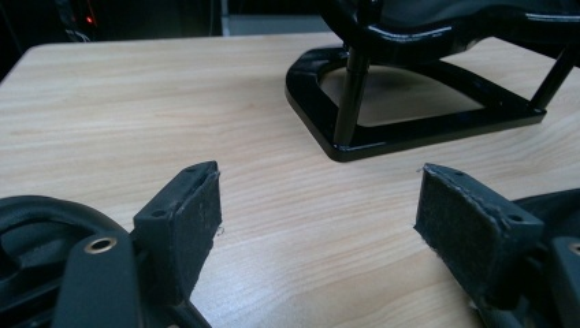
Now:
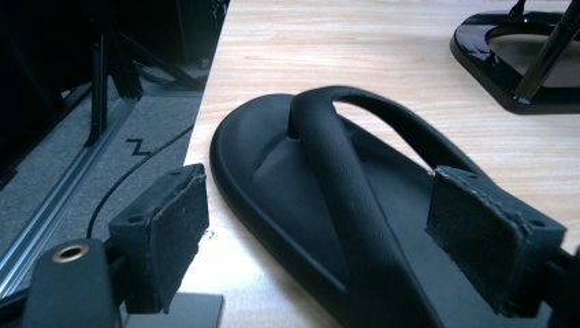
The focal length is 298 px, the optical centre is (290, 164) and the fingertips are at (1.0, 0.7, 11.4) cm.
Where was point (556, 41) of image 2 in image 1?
[351, 86]
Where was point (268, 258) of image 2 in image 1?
out of view
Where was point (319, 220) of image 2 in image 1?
out of view
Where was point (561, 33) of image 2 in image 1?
[353, 78]
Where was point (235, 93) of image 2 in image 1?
out of view
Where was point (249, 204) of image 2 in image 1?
out of view
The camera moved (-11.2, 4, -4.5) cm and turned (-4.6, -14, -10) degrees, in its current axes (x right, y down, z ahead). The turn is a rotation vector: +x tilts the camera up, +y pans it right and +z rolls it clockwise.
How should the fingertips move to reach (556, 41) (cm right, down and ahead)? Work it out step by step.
Match in image 1: (351, 86)
Lens distortion: small
Without the rotation = (351, 86) rotated by (4.6, 14, 10) degrees = (452, 71)
Parallax in x = 452 - 556 = -104 px
Pixels from centre = 452 - 290 = 162 px
Depth = (focal length · move right - pixels from centre · move ahead) / parallax = (298 · (-11.2) - 162 · (-4.5)) / (-104) = (-3337.6 - (-729)) / (-104) = -2608.6 / (-104) = 25.1 cm
Right of the camera ≈ 22.6 cm
Down from the camera ≈ -10.4 cm
Offset = (right, down, depth) - fingertips = (22.6, -10.4, 25.1) - (1.0, 0.7, 11.4) = (21.6, -11.1, 13.7) cm
Between the fingers? no
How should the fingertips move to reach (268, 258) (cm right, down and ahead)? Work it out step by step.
Match in image 1: out of view, so can't triangulate
Estimated depth ≈ 17.6 cm
Right of the camera = (x - centre x) · depth / focal length = (268 - 290) · 17.6 / 298 = -1.3 cm
Down from the camera = (y - centre y) · depth / focal length = (258 - 164) · 17.6 / 298 = 5.6 cm
Offset = (right, down, depth) - fingertips = (-1.3, 5.6, 17.6) - (1.0, 0.7, 11.4) = (-2.3, 4.9, 6.2) cm
Between the fingers? no
